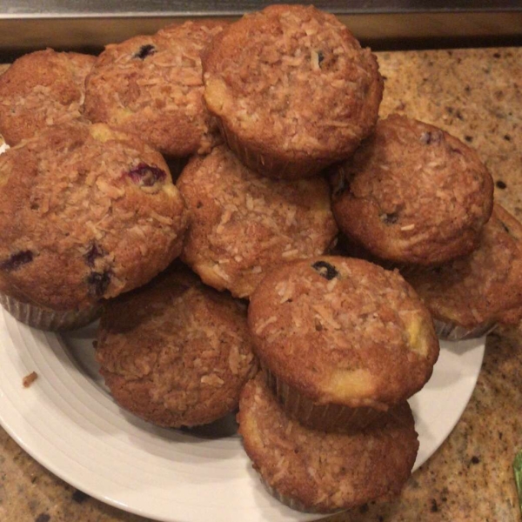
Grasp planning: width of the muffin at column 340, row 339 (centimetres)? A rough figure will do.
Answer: 8 cm.
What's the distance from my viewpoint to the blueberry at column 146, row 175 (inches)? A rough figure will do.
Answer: 14 in.
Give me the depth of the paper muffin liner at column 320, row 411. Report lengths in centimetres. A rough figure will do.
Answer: 35 cm.
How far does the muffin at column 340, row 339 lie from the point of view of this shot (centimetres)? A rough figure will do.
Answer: 34 cm.
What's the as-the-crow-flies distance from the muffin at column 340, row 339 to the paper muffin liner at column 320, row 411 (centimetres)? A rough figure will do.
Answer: 3 cm.
